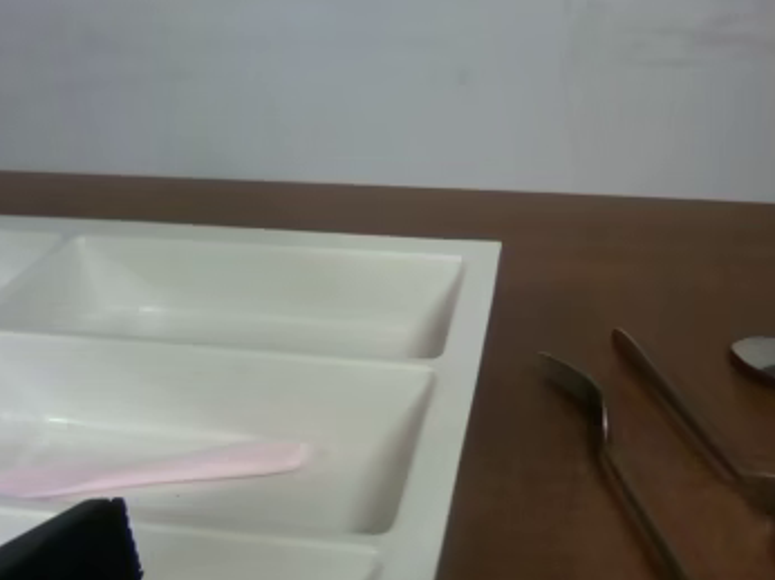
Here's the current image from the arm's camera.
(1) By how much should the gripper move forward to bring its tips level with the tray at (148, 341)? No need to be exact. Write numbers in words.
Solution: twenty-three centimetres
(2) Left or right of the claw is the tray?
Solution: left
